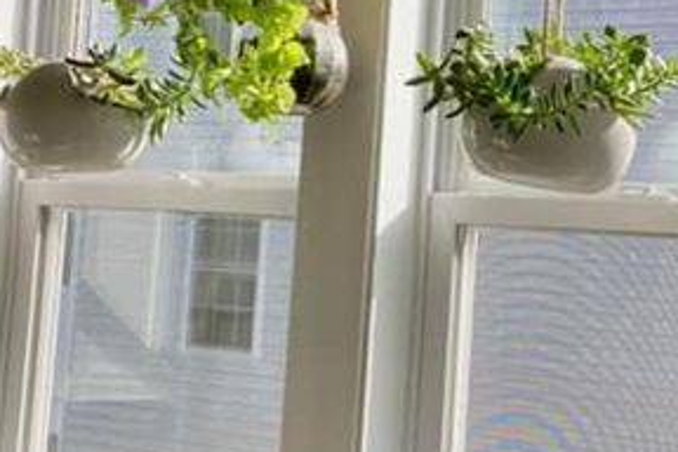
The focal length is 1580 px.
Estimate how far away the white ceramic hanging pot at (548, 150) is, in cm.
156.8
